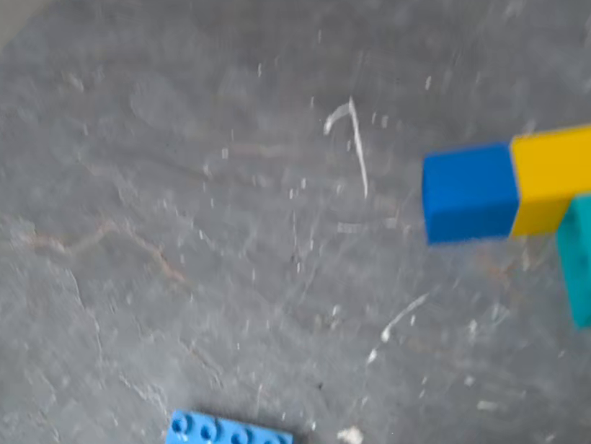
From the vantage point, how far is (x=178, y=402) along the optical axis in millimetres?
253

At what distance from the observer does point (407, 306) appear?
25.4cm

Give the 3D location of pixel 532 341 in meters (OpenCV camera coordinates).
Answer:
(0.107, 0.053, 0.234)

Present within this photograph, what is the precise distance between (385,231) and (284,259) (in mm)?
58

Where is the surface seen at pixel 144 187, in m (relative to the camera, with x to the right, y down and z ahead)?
(-0.110, -0.022, 0.340)

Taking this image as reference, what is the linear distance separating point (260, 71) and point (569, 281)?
23.5cm

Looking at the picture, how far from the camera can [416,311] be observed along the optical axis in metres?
0.25

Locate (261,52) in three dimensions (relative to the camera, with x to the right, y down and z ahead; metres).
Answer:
(-0.029, -0.113, 0.377)

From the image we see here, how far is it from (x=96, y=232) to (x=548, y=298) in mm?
275

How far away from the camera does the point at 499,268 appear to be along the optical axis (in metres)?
0.26

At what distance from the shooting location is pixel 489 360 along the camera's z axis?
0.764 feet

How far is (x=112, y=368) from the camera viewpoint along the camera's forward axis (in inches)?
10.72

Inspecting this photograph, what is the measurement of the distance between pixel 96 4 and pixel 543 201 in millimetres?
421

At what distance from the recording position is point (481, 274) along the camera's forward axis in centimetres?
25.5

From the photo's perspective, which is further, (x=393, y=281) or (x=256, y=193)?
(x=256, y=193)

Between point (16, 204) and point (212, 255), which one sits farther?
point (16, 204)

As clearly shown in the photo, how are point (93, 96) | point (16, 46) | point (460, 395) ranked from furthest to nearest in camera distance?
point (16, 46)
point (93, 96)
point (460, 395)

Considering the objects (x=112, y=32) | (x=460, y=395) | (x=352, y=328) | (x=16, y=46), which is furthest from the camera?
(x=16, y=46)

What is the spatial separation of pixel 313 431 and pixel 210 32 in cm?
30.1

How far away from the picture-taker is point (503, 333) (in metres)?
0.24

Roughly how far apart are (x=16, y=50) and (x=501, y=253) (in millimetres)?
467

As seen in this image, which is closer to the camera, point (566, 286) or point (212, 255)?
point (566, 286)

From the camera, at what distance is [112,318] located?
0.29m
